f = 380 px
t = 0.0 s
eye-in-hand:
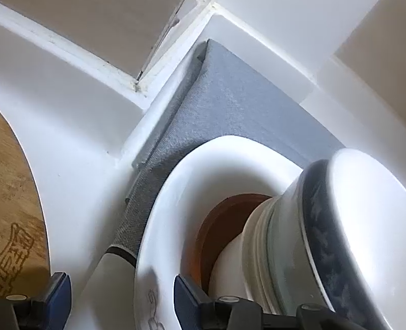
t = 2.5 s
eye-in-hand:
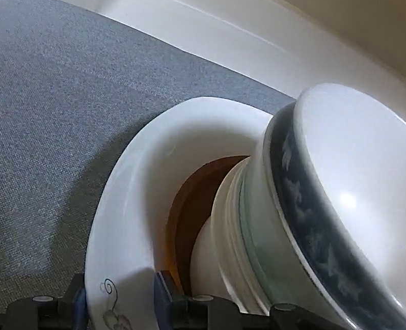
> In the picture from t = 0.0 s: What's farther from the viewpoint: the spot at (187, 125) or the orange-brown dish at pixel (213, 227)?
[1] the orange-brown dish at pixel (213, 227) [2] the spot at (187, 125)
[2] the spot at (187, 125)
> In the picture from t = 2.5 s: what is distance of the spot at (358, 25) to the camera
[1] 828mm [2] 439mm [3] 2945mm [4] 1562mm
[2] 439mm
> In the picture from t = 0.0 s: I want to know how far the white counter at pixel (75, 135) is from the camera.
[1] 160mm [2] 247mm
[2] 247mm
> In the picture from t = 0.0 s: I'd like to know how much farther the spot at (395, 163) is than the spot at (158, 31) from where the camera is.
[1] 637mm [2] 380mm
[2] 380mm
